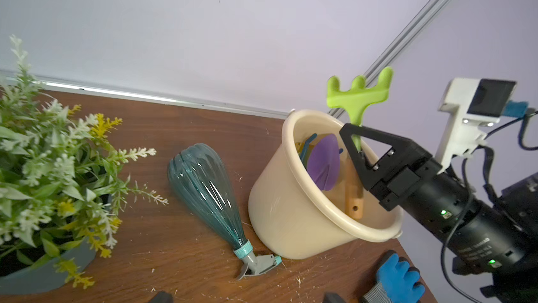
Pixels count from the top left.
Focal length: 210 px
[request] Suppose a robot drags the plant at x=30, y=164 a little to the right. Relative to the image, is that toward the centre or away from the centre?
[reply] toward the centre
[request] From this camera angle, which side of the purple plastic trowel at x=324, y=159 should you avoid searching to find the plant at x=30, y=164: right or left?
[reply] right
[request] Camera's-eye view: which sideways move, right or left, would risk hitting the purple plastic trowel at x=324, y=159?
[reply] right
